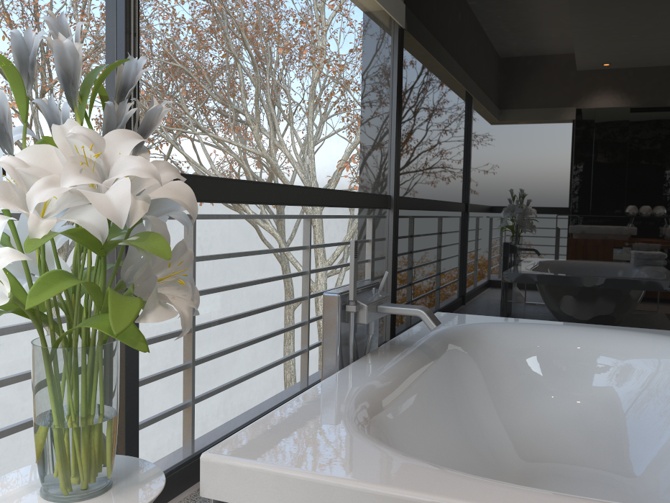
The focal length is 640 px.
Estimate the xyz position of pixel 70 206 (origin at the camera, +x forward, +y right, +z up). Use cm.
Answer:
(97, -40, 7)

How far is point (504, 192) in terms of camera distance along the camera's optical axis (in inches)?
158

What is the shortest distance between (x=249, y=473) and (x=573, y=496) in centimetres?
57

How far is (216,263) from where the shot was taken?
325 cm

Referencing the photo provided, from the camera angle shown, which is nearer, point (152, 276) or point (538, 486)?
point (152, 276)

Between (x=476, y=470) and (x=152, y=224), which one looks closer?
(x=152, y=224)

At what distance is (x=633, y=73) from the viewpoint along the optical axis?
370 centimetres

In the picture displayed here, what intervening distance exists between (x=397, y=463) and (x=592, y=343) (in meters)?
1.70

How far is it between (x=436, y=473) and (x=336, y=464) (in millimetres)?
183

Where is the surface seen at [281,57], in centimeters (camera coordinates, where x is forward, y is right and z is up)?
(1898, -159, 574)

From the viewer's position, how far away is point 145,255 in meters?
1.00

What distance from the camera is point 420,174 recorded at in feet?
13.8

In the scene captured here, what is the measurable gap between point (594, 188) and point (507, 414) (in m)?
1.86

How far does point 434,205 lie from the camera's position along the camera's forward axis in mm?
4184

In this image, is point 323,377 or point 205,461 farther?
point 323,377

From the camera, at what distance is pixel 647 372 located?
8.07ft

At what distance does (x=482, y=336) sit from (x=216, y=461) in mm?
1669

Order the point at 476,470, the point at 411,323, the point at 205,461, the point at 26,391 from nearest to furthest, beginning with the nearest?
the point at 205,461 → the point at 476,470 → the point at 26,391 → the point at 411,323

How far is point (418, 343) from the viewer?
227cm

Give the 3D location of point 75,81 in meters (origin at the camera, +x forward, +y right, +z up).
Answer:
(1.00, -0.40, 0.26)

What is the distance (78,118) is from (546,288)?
3425mm

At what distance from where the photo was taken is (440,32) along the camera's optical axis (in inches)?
162

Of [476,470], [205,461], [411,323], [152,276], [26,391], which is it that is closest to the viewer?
[152,276]
